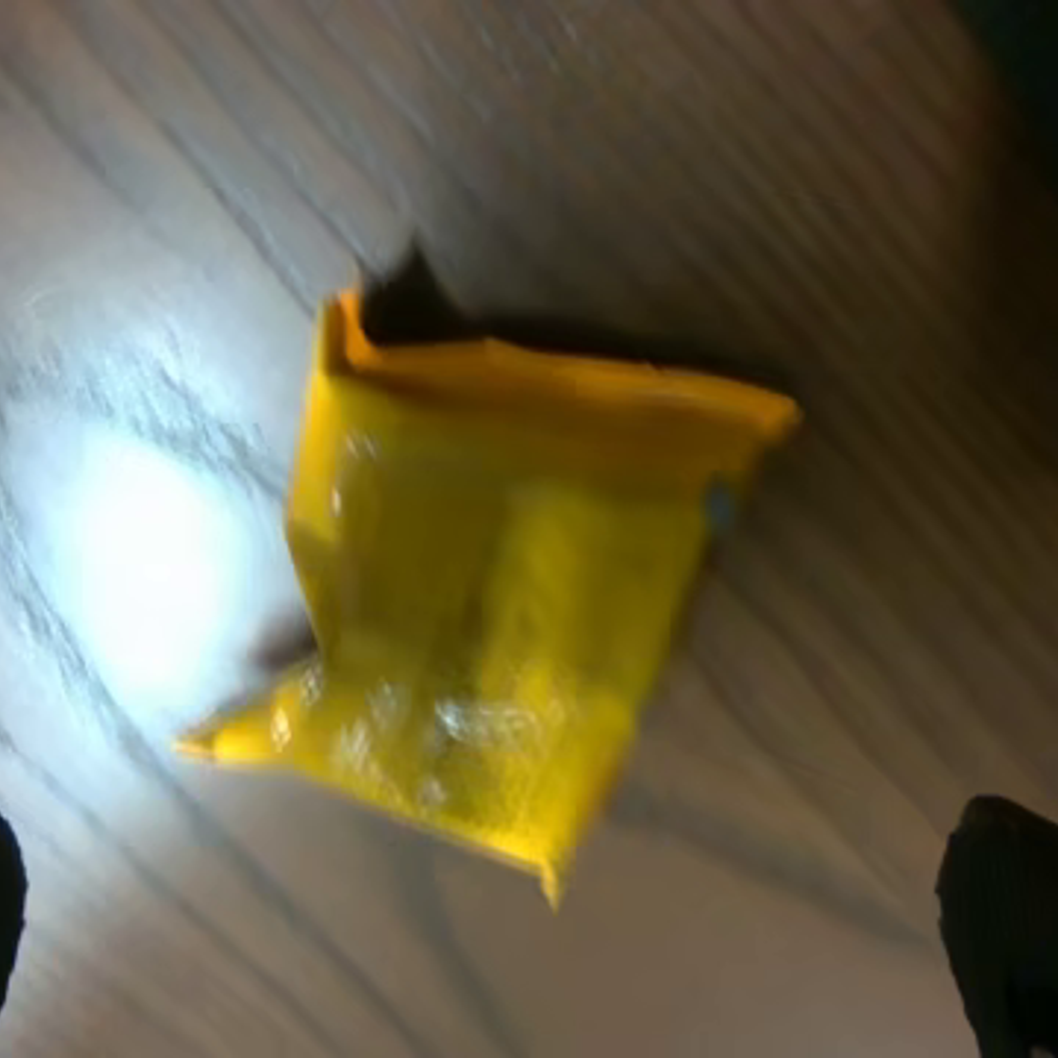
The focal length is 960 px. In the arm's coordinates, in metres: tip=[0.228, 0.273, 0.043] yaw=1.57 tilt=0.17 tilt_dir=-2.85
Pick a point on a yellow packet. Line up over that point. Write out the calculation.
Yellow packet: at (518, 474)
Going straight down, the gripper lands at: (483, 743)
Offset right in the image ~ 0.004 m
Offset up in the image ~ 0.033 m
Image right, in the arm's axes = (cos(yaw), sin(yaw)) = (cos(1.57), sin(1.57)) = (0.001, 1.000)
Image up, in the arm's axes = (-sin(yaw), cos(yaw)) = (-1.000, 0.001)
Move = offset right * image right + offset up * image up = 0.004 * (0.001, 1.000) + 0.033 * (-1.000, 0.001) = (-0.033, 0.004) m
New position = tip + move = (0.228, 0.273) + (-0.033, 0.004) = (0.195, 0.277) m
Length of the move = sqrt((-0.033)**2 + 0.004**2) = 0.033 m
Lined up before the move (within 0.02 m)? 0.033 >= 0.02, so no
